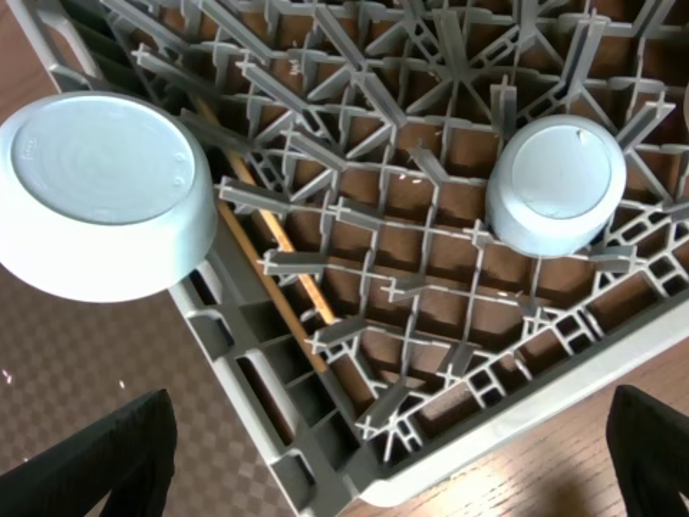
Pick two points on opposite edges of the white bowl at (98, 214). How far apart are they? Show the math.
Real span: about 11.1 cm
Opposite edges: (97, 92), (97, 300)
Span in pixels = 300 - 92 = 208 px
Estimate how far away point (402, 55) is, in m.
0.332
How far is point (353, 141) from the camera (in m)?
0.343
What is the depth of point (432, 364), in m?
0.328
